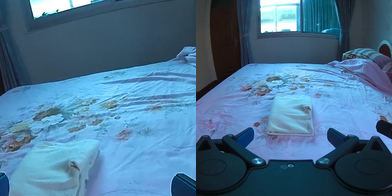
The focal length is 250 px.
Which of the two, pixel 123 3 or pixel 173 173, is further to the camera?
pixel 123 3

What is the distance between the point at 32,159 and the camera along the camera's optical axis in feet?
1.931

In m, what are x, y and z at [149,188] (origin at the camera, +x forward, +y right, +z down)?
(0.447, 0.101, 0.173)

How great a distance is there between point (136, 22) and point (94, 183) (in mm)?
1828

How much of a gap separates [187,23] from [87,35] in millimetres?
897

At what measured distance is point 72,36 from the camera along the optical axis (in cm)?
222.3

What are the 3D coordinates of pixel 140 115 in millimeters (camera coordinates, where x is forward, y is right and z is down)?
(785, 136, 54)

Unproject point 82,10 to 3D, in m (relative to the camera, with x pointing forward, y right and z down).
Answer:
(2.164, -0.138, -0.804)

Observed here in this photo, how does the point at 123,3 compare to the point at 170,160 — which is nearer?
the point at 170,160

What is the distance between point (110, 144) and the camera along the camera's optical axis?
2.142 feet

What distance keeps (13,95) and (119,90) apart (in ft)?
2.528

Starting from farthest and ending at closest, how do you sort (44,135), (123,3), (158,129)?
1. (123,3)
2. (44,135)
3. (158,129)

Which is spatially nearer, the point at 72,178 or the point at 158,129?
the point at 72,178

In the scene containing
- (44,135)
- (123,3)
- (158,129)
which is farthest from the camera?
(123,3)

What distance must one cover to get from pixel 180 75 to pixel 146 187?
0.736 m

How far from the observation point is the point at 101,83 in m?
1.285

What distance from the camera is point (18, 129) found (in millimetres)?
902

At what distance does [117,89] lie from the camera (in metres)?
1.104

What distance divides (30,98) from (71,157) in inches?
34.26

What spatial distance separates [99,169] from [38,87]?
44.40 inches

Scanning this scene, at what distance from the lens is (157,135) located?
25.07 inches

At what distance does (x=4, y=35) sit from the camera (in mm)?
2215

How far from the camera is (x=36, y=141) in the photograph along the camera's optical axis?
2.513 ft
